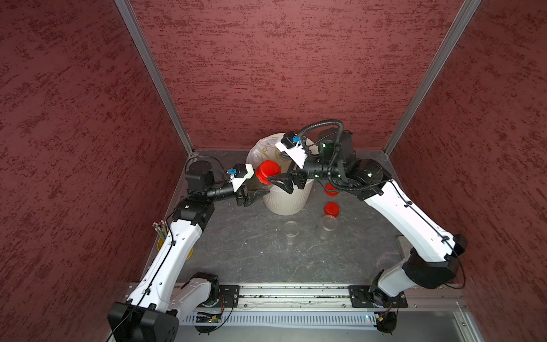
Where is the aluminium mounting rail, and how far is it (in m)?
(253, 296), 0.767 m
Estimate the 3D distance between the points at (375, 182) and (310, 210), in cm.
58.6
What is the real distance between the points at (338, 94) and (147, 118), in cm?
86.0
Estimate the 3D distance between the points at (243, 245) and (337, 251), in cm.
39.6
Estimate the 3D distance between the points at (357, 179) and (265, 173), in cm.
24.7
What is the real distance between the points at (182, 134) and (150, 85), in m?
0.308
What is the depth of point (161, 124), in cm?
97.6
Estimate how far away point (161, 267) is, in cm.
42.6
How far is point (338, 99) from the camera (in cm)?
100.2
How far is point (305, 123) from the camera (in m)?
1.114
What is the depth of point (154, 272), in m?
0.418
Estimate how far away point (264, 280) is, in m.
0.795
